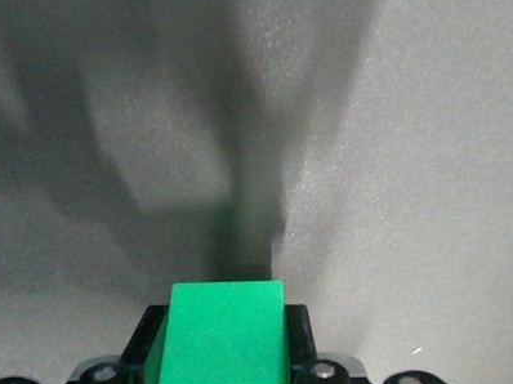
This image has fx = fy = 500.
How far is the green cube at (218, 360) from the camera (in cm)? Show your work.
True span ≈ 3.3 cm
Edges: (162, 362), (286, 359)
Span in pixels = √((286 − 162)² + (362 − 359)²) = 124 px
Depth = focal length × true span / span in pixels = 500 × 3.3 / 124 = 13.3 cm
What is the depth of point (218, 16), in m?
0.117
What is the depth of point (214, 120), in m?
0.135
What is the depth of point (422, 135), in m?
0.143
